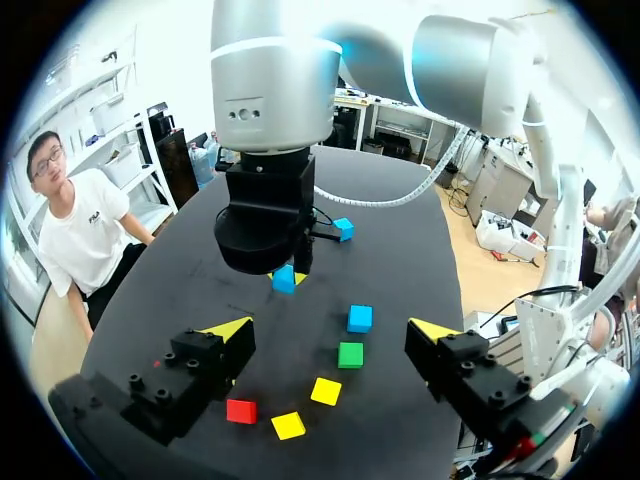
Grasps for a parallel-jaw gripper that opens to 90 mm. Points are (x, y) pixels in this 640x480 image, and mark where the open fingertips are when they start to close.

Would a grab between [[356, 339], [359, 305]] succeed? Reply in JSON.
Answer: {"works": true}

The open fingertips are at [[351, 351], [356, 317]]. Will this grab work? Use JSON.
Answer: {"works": false, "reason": "finger_hits_object"}

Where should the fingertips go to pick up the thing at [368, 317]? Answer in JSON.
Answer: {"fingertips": [[340, 320], [375, 323]]}

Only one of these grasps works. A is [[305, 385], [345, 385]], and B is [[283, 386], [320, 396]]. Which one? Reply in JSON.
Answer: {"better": "A", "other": "finger_hits_object"}

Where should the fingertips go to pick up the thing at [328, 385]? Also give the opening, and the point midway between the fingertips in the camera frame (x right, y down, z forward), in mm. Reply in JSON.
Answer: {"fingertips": [[306, 386], [344, 397]], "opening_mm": 51, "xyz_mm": [-6, 188, 220]}

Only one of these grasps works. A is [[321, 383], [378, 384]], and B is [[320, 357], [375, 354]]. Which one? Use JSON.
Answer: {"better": "B", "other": "misses"}

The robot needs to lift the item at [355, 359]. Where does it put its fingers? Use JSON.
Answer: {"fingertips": [[329, 357], [367, 357]]}

